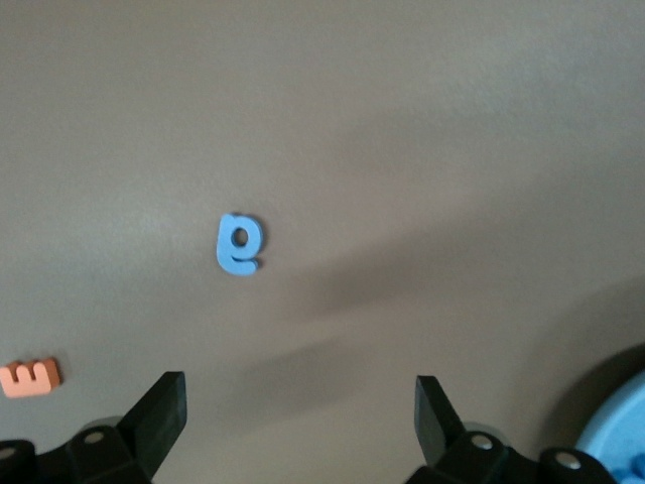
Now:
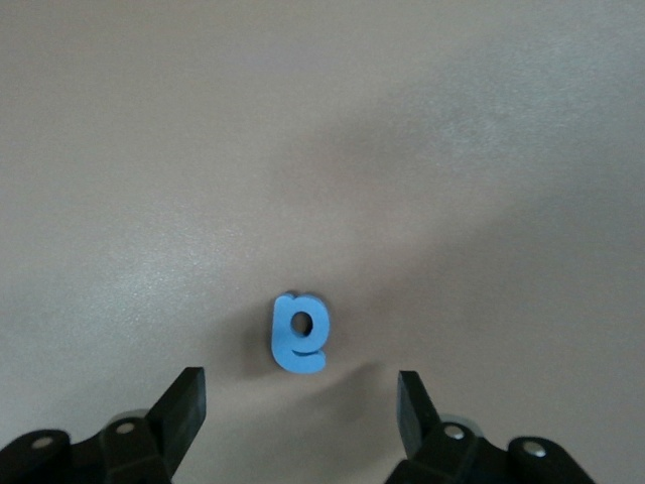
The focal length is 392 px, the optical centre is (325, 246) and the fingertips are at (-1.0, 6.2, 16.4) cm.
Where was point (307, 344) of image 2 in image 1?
[243, 252]
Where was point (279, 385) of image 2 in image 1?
[221, 283]
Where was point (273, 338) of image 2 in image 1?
[218, 245]
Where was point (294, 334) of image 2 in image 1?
[233, 244]
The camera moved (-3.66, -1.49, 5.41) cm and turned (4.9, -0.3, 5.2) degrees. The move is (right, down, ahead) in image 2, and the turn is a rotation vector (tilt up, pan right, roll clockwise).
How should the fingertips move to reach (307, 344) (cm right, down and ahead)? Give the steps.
Match in image 1: (243, 252)
Lens distortion: small
With the camera's turn undone = (243, 252) rotated by (-4.9, 0.3, -5.2) degrees = (247, 293)
Shift in x = 247 − 307 = -60 px
Pixels from centre = 247 − 325 = -78 px
Depth = (focal length × move right − pixels from centre × move ahead) ÷ shift = (392 × (-3.66) − (-78) × 5.41) ÷ (-60) = (-1434.72 − (-421.98)) ÷ (-60) = -1012.74 ÷ (-60) = 16.9 cm
Right of the camera = (x − centre x) × depth ÷ focal length = (307 − 325) × 16.9 ÷ 392 = -0.8 cm
Down from the camera = (y − centre y) × depth ÷ focal length = (344 − 246) × 16.9 ÷ 392 = 4.2 cm
Offset = (right, down, depth) − fingertips = (-0.8, 4.2, 16.9) − (-1.0, 6.2, 16.4) = (0.2, -2.0, 0.5) cm
Between the fingers? no
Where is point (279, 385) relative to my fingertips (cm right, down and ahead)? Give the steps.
Match in image 1: (221, 283)
Lens distortion: small
With the camera's turn undone = (221, 283) rotated by (-4.9, 0.3, -5.2) degrees = (227, 326)
Shift in y = 326 − 385 = -59 px
Pixels from centre = 326 − 246 = 80 px
Depth = (focal length × move down − pixels from centre × move ahead) ÷ shift = (392 × (-1.49) − 80 × 5.41) ÷ (-59) = (-584.08 − 432.8) ÷ (-59) = -1016.88 ÷ (-59) = 17.2 cm
Right of the camera = (x − centre x) × depth ÷ focal length = (279 − 325) × 17.2 ÷ 392 = -2.0 cm
Down from the camera = (y − centre y) × depth ÷ focal length = (385 − 246) × 17.2 ÷ 392 = 6.1 cm
Offset = (right, down, depth) − fingertips = (-2.0, 6.1, 17.2) − (-1.0, 6.2, 16.4) = (-1.0, -0.1, 0.8) cm
Between the fingers? maybe
